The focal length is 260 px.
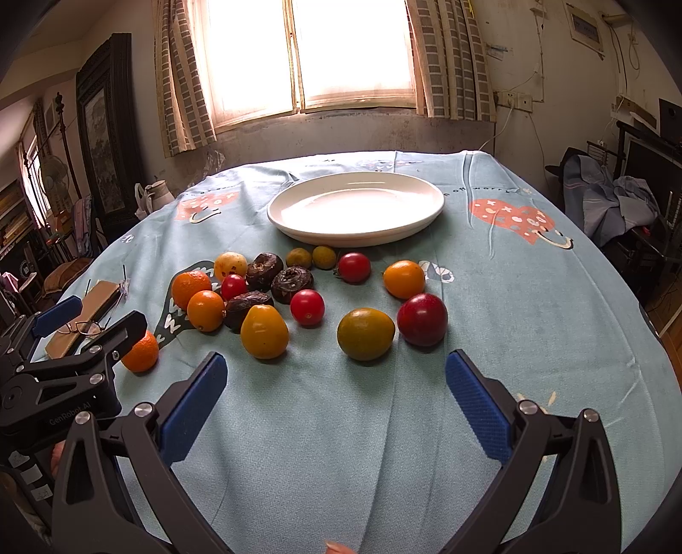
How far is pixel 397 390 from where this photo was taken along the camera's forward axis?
0.160 m

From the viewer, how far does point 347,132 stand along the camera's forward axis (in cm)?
108.0

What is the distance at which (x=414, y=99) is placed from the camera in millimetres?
924

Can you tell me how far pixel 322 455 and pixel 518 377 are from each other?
14.1 centimetres

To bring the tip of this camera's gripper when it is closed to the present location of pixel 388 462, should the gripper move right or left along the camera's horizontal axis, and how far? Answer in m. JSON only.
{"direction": "right", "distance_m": 0.028}

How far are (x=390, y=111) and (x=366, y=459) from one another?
123.3 centimetres

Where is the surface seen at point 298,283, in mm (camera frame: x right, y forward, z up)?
(-37, 246, -4)

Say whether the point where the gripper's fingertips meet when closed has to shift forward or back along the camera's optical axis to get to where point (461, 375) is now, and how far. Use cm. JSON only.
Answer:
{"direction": "back", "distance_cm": 3.6}

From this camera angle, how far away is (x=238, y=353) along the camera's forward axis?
20.2 centimetres

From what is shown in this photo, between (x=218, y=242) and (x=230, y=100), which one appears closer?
(x=218, y=242)

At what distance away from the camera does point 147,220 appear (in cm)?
48.4

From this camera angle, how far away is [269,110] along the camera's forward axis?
3.515 ft

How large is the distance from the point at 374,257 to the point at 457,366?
0.657ft

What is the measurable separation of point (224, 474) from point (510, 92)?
146.6 cm

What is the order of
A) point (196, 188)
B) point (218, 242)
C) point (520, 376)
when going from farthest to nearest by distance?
1. point (196, 188)
2. point (218, 242)
3. point (520, 376)

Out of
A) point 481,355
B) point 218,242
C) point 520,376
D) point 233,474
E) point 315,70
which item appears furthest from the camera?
point 315,70

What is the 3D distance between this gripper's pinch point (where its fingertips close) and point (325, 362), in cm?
6.4

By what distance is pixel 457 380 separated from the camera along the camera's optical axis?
0.315 ft

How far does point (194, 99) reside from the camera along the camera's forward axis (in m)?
0.931

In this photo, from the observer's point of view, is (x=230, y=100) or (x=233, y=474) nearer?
(x=233, y=474)

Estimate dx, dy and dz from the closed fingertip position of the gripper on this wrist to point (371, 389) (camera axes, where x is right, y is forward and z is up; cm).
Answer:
(2.2, 3.5, -3.8)

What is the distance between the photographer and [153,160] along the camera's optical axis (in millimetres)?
1257

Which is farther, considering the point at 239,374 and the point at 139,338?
the point at 239,374

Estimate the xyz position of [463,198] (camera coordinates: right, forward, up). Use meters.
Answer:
(0.204, 0.376, 0.129)

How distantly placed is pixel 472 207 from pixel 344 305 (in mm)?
263

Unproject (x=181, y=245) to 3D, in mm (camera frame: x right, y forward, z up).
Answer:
(-254, 371, 53)

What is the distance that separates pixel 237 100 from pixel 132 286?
127.4 cm
